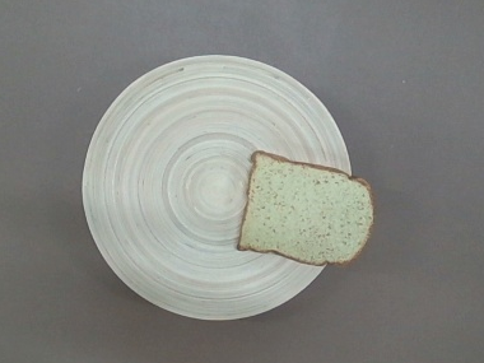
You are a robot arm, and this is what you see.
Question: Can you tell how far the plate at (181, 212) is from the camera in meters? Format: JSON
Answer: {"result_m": 0.582}

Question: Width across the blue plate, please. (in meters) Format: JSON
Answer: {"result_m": null}

